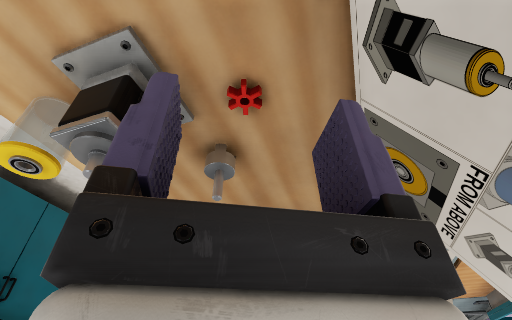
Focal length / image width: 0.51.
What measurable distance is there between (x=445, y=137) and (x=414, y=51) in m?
0.074

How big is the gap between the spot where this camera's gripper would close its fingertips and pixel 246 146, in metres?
0.229

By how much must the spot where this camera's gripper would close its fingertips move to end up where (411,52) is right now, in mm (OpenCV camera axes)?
(112, -57, 64)

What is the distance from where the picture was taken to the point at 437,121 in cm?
21.1

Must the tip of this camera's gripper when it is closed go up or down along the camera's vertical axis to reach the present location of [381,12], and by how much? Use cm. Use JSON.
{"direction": "up", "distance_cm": 8.7}

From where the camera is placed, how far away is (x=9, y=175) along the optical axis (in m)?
1.771

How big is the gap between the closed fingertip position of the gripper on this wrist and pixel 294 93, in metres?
0.175

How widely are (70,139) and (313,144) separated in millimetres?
265

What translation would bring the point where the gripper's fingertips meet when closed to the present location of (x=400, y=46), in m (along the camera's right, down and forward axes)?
(0.107, -0.064, 0.069)

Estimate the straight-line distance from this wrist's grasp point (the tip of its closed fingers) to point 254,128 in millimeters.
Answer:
203

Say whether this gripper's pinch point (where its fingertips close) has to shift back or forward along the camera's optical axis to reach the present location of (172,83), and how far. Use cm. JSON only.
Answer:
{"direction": "back", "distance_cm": 2.4}

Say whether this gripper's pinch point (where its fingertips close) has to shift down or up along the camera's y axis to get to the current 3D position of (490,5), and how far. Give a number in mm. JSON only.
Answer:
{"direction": "up", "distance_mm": 58}

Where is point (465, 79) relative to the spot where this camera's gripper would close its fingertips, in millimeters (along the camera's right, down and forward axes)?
(133, -31, 41)

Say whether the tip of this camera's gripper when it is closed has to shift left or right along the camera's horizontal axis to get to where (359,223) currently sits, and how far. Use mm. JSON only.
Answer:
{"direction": "right", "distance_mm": 28}

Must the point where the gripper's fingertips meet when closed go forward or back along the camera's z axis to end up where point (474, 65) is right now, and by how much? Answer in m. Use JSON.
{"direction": "forward", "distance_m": 0.031}

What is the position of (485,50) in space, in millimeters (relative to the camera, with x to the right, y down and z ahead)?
(128, -61, 150)

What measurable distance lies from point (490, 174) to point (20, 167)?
0.414 metres

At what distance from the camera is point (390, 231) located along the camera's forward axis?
0.072m

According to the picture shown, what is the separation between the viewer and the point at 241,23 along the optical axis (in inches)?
9.19

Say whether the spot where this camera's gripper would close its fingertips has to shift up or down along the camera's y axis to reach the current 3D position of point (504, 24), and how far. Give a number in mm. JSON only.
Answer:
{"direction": "up", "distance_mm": 48}
